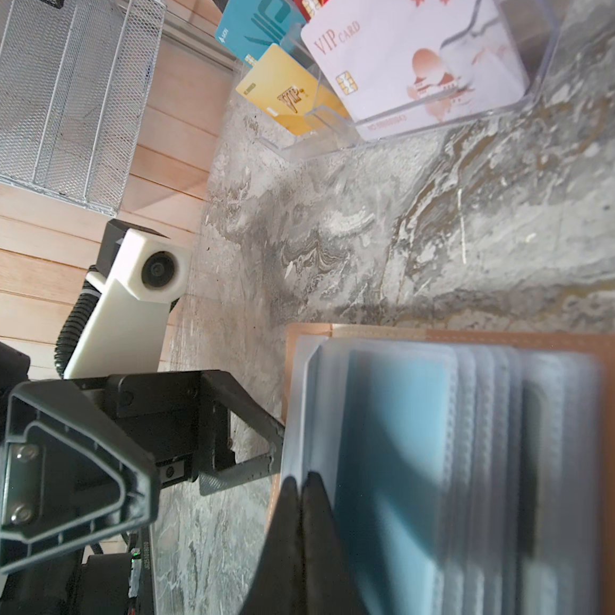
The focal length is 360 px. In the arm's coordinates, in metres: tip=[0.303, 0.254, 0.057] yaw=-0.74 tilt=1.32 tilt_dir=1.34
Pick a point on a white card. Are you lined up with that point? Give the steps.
White card: pixel (409, 51)
Going straight down, the gripper lands at: (417, 496)
Offset right in the image: about 0.055 m, after correcting for the viewing angle (in raw pixels, the point is left of the landing spot)
Offset up in the image: about 0.126 m
Image right, in the arm's axes = (cos(yaw), sin(yaw)) = (cos(-0.74), sin(-0.74)) = (0.738, -0.674)
Image up, in the arm's axes = (-sin(yaw), cos(yaw)) = (0.674, 0.738)
Move = offset right * image right + offset up * image up = 0.055 * (0.738, -0.674) + 0.126 * (0.674, 0.738) = (0.126, 0.056) m
Target = tip + move = (0.303, 0.254) + (0.126, 0.056) = (0.429, 0.310) m
Length of the move = sqrt(0.126^2 + 0.056^2) = 0.138 m
Lined up (within 0.02 m)? 0.138 >= 0.02, so no
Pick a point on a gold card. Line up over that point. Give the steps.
Gold card: pixel (287, 96)
Going straight down, the gripper lands at: (417, 496)
Offset right in the image: about -0.024 m
Offset up in the image: about 0.207 m
Image right, in the arm's axes = (cos(yaw), sin(yaw)) = (cos(-0.74), sin(-0.74)) = (0.738, -0.674)
Image up, in the arm's axes = (-sin(yaw), cos(yaw)) = (0.674, 0.738)
Move = offset right * image right + offset up * image up = -0.024 * (0.738, -0.674) + 0.207 * (0.674, 0.738) = (0.122, 0.169) m
Target = tip + move = (0.303, 0.254) + (0.122, 0.169) = (0.425, 0.423) m
Length of the move = sqrt(0.122^2 + 0.169^2) = 0.208 m
Lined up before the move (within 0.02 m)? 0.208 >= 0.02, so no
